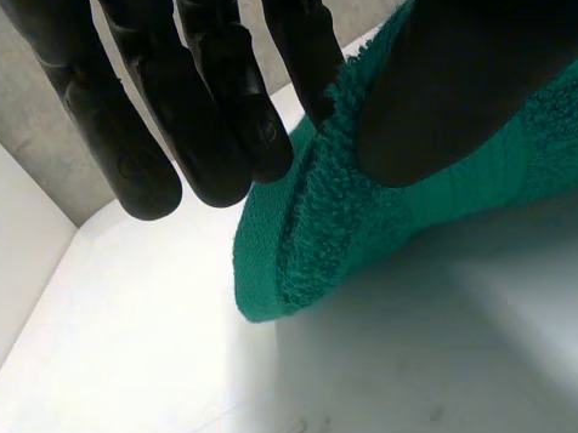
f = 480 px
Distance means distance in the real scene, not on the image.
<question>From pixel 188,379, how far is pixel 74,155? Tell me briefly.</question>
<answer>Just about 540 mm.</answer>
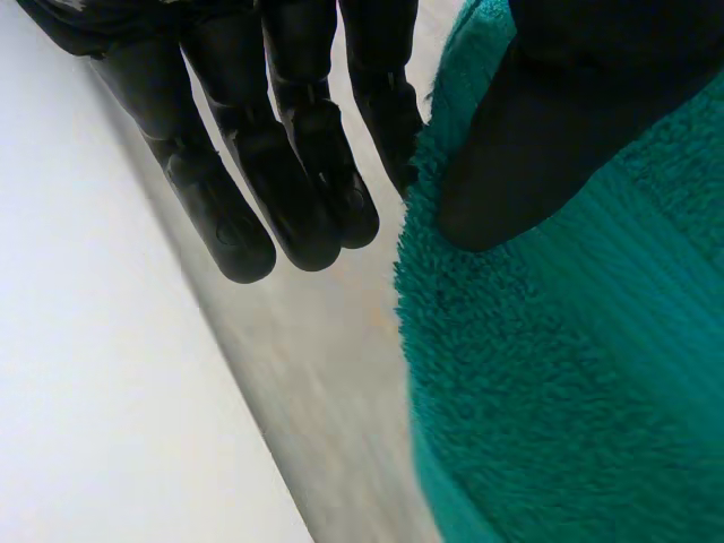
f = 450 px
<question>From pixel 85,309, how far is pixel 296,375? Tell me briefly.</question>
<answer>Just about 265 mm.</answer>
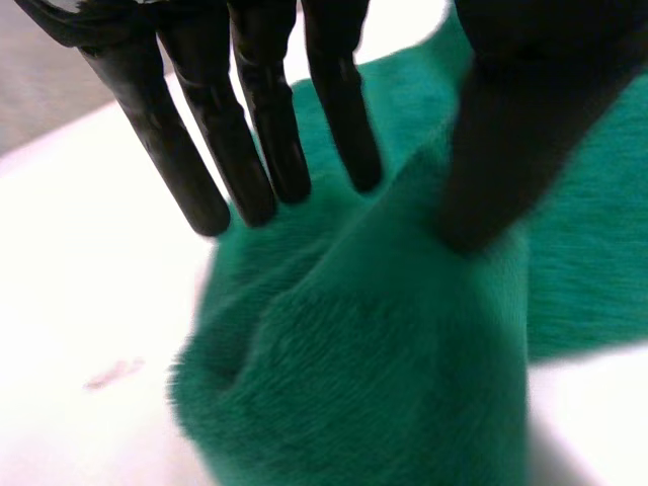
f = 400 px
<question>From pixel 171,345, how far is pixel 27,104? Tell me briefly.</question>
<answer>Just about 606 mm.</answer>
